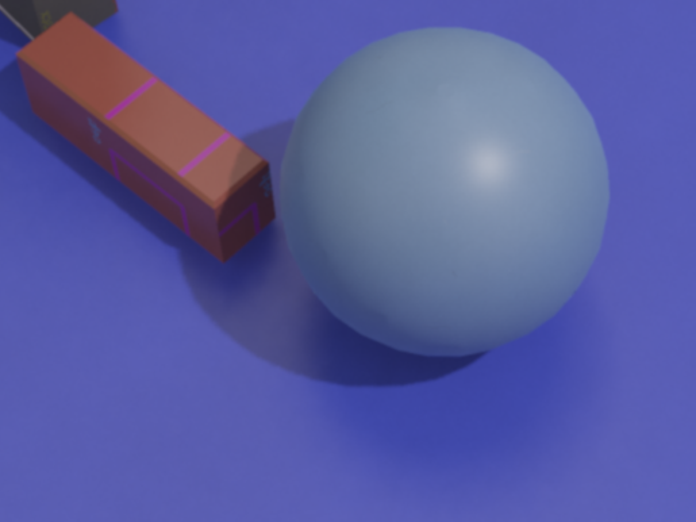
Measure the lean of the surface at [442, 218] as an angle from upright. 46 degrees
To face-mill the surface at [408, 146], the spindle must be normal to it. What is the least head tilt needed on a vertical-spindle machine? 23 degrees
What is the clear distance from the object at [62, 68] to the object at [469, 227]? 0.7 cm
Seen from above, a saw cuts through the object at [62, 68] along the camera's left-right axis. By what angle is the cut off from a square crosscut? 44 degrees
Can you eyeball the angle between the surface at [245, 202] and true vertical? 0 degrees
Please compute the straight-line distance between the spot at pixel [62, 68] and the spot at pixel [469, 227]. 9.6 cm
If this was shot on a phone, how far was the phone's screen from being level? 33 degrees
